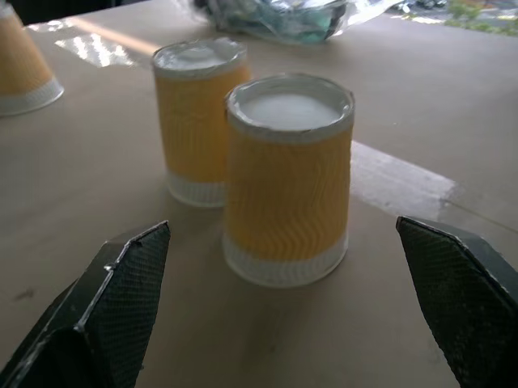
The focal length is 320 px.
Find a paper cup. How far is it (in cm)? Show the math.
Location: (285, 238)
Endpoints: (286, 286), (291, 74)
Size in pixels = sqrt((291 - 286)^2 + (286 - 74)^2) = 212 px
Real size ≈ 10.7 cm
Depth = focal length * real size / size in pixels = 320 * 10.7 / 212 = 16.2 cm
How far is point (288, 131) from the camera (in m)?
0.123
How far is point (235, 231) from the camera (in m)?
0.166
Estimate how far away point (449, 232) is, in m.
0.078
